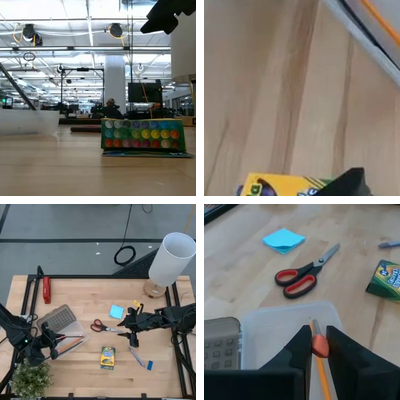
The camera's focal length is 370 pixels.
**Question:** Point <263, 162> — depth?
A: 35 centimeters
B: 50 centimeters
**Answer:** A

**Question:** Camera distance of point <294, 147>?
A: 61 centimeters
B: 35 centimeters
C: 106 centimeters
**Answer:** B

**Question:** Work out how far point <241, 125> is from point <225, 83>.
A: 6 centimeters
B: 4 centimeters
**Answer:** A

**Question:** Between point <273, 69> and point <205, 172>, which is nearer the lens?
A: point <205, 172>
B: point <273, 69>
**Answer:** A

